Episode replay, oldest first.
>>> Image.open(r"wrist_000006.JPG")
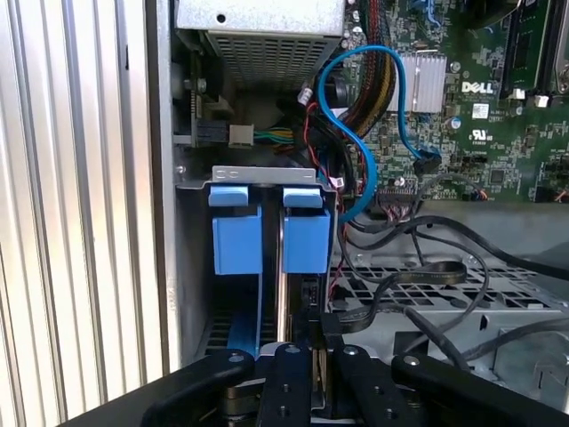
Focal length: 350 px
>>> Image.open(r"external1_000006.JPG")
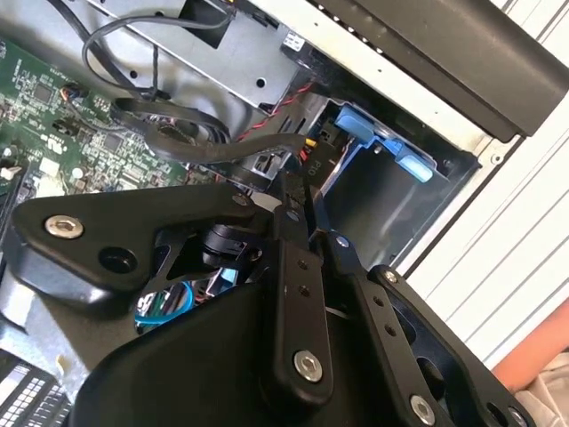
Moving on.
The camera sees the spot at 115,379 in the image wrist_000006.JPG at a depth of 0.341 meters.
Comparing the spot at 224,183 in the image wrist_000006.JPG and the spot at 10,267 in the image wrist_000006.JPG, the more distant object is the spot at 10,267 in the image wrist_000006.JPG.
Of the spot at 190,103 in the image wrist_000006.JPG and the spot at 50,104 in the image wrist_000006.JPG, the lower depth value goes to the spot at 190,103 in the image wrist_000006.JPG.
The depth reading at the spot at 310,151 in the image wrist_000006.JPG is 0.230 meters.
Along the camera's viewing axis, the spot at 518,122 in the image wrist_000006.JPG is 0.286 meters out.
